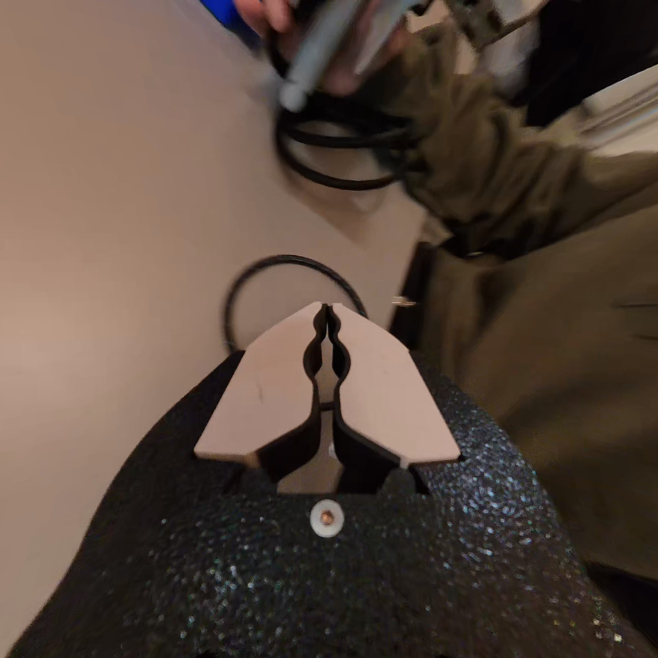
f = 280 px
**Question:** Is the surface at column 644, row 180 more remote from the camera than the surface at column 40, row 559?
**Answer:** yes

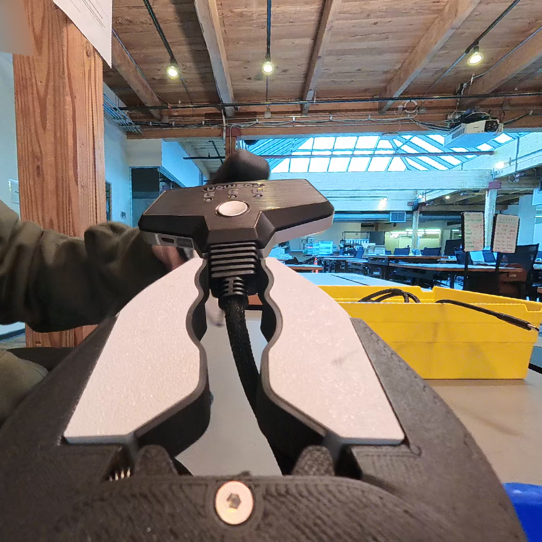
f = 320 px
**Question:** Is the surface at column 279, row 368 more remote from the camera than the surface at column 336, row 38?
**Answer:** no

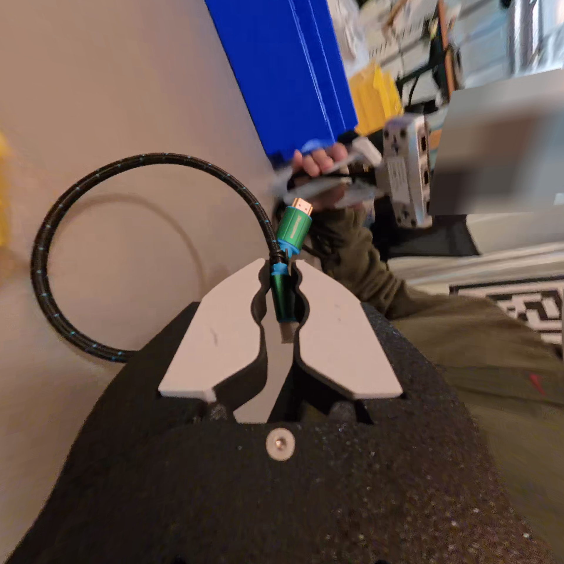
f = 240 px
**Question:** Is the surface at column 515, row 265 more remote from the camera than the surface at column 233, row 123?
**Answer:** yes

